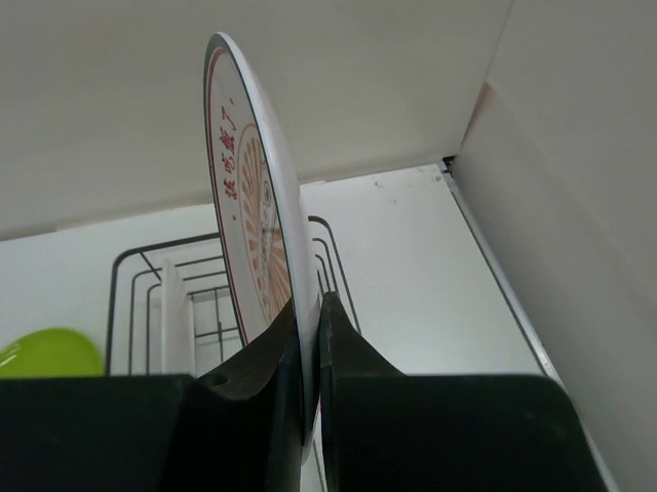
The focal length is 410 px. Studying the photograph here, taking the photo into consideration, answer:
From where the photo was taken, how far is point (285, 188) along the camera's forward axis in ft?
0.35

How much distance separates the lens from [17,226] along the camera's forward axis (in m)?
0.59

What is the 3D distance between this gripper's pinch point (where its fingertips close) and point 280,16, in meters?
0.40

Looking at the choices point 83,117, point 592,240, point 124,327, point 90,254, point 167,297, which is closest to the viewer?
point 167,297

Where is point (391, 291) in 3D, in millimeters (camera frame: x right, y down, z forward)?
(83, 58, 553)

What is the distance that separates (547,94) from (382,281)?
30.2 cm

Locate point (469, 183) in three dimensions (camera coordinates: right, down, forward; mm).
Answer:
(232, -108, 674)

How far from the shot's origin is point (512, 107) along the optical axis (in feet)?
1.74

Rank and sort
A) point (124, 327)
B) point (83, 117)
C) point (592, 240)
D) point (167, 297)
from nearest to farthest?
point (167, 297) < point (592, 240) < point (83, 117) < point (124, 327)

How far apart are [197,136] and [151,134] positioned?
57 millimetres

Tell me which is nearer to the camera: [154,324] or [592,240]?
[592,240]

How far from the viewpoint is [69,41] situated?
1.327 feet

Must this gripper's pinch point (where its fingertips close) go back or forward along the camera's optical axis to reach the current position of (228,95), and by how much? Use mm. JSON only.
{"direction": "forward", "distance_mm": 31}

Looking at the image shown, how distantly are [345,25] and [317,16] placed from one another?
34 millimetres

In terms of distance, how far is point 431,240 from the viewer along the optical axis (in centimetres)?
59.7

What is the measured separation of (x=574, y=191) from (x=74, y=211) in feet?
2.20

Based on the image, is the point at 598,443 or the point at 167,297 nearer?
the point at 167,297

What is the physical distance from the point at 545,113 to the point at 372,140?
240 mm

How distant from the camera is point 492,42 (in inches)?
20.60

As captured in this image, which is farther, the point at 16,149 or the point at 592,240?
the point at 16,149

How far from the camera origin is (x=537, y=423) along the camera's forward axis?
0.101 ft

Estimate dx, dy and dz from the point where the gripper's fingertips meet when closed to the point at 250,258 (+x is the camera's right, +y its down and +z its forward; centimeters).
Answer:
(-3.7, -1.4, 6.9)

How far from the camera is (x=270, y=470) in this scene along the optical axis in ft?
0.21

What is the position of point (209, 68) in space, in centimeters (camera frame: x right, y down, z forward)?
(-5.5, -8.3, 18.4)

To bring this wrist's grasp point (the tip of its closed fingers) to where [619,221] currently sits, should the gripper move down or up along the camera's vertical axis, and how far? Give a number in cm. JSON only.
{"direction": "up", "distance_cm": 4.6}

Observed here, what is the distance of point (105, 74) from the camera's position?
440 millimetres

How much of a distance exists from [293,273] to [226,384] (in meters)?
0.04
